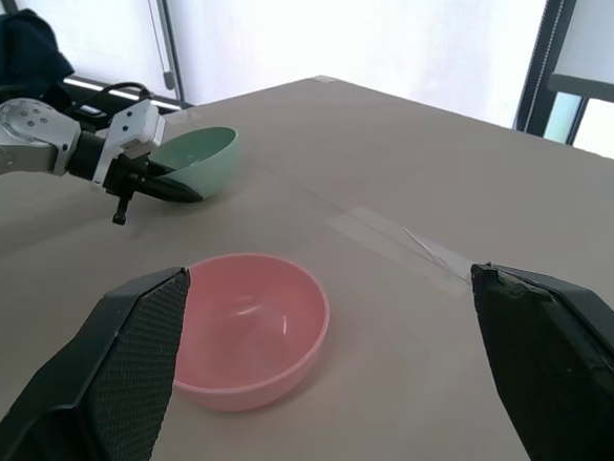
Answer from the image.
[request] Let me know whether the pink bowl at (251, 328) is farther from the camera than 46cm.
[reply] no
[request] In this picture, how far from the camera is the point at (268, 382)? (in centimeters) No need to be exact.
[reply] 25cm
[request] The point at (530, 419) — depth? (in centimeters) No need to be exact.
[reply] 8cm
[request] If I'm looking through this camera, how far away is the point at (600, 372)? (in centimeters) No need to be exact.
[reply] 6cm
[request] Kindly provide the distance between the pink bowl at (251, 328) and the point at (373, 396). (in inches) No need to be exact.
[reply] 4in
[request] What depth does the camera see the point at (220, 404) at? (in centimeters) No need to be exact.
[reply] 25cm
